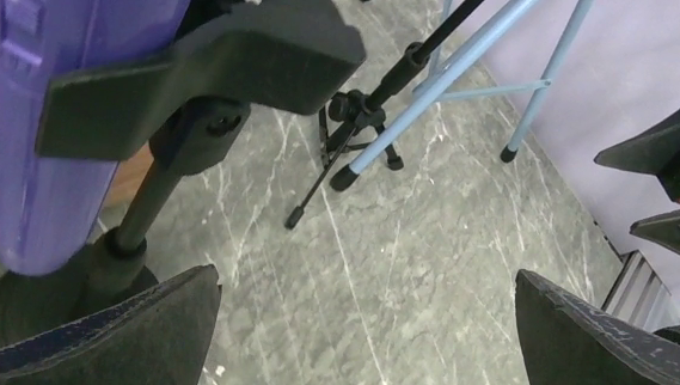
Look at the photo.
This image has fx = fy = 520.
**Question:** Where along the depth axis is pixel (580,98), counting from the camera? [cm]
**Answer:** 76.5 cm

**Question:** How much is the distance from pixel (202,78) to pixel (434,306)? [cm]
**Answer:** 44.8 cm

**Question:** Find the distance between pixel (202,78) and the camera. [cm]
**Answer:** 12.4 cm

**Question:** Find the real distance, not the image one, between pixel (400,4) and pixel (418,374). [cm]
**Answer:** 51.2 cm

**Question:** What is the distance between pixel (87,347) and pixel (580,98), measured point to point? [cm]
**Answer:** 80.9 cm

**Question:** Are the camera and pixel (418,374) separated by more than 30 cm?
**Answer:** Yes

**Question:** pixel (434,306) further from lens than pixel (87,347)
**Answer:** Yes

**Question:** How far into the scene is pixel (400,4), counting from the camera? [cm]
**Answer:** 74.0 cm

